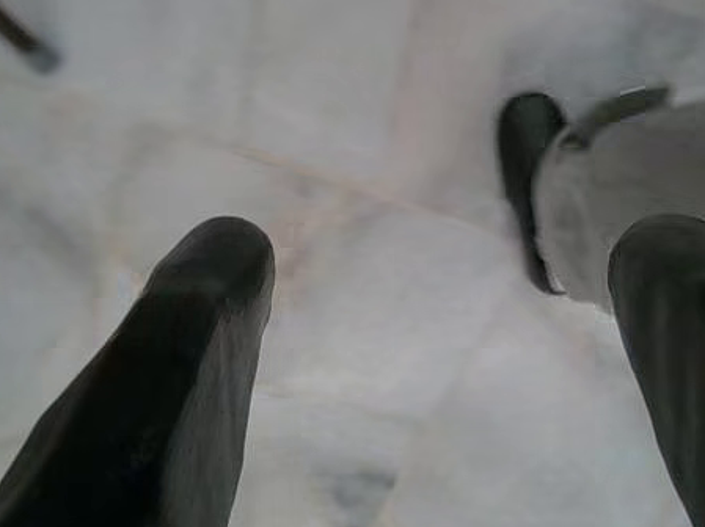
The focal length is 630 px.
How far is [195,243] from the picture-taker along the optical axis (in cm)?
9.5

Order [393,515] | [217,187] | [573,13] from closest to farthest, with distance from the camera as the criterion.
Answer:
[573,13] → [217,187] → [393,515]

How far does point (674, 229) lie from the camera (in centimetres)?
9.1

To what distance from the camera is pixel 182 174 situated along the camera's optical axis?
59.7 cm

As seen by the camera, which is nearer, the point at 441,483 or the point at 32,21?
the point at 32,21

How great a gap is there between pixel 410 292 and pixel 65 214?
34.1 centimetres

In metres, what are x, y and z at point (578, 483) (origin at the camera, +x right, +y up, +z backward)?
(0.232, -0.225, -0.640)

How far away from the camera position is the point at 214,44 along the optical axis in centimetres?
56.2

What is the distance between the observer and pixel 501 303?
0.60m

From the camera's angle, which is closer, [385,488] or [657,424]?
[657,424]

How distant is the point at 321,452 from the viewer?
65.9cm

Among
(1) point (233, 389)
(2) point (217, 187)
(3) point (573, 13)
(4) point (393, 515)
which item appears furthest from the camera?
(4) point (393, 515)

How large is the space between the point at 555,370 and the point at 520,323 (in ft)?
0.20

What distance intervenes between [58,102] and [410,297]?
1.228 ft

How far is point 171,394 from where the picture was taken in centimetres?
6.3

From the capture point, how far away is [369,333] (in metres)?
0.62

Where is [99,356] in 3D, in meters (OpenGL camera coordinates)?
(-0.026, -0.010, -0.068)

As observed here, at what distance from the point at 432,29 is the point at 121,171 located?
317 millimetres

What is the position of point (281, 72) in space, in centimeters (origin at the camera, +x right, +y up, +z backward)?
(-6.2, 17.1, -56.2)

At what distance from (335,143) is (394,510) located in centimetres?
38.2

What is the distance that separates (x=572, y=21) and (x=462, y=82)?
10.9 centimetres

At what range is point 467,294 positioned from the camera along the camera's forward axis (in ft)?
1.98

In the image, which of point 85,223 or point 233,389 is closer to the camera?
point 233,389
